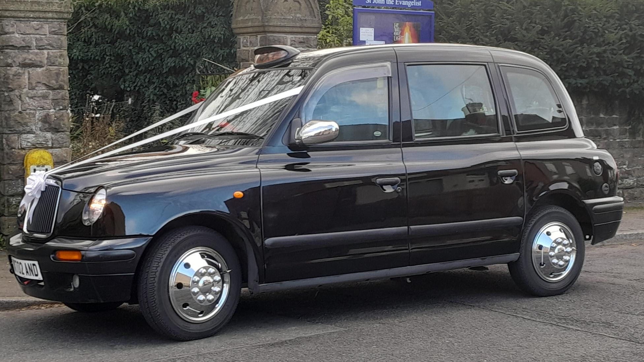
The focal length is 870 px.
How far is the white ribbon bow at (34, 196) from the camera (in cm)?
579.3
